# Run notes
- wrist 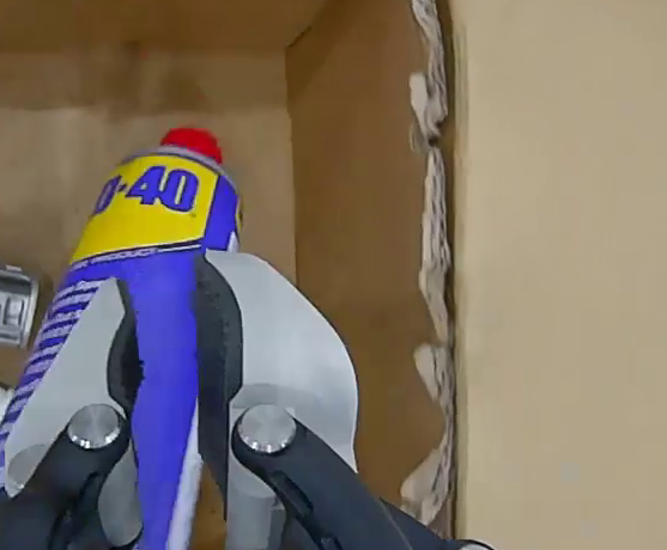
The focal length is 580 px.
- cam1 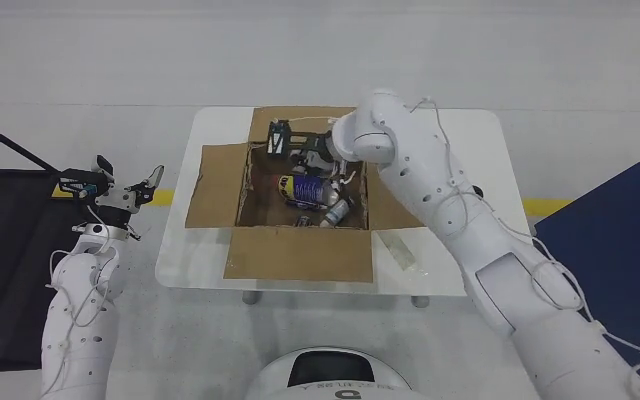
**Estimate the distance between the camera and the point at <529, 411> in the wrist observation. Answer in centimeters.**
21.9

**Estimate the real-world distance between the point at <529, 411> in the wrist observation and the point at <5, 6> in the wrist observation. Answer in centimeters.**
26.8

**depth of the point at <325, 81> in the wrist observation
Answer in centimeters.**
28.4

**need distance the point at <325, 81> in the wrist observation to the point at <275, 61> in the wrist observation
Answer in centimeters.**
6.2

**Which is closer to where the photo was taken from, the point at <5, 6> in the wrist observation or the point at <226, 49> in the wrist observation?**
point at <5, 6> in the wrist observation

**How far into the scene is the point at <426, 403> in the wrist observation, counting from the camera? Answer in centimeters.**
22.3

